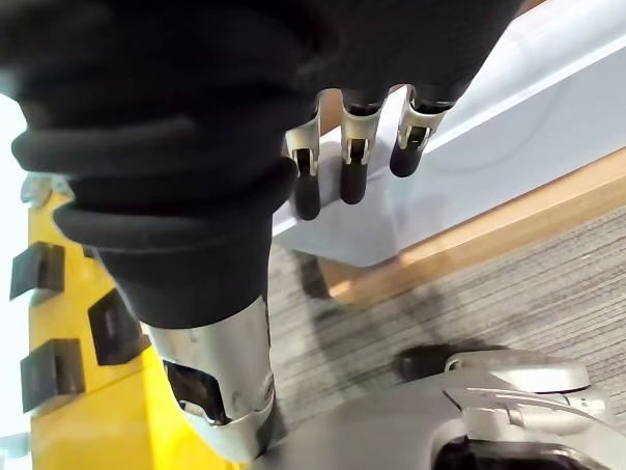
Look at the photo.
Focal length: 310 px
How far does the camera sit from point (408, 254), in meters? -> 0.432 meters.
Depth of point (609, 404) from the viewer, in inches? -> 17.9 inches.
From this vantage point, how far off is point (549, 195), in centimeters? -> 39.2 centimeters.
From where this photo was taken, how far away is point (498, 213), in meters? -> 0.406 meters.
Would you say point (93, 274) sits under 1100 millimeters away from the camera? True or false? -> True.
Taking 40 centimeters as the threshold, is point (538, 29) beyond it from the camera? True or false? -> False.
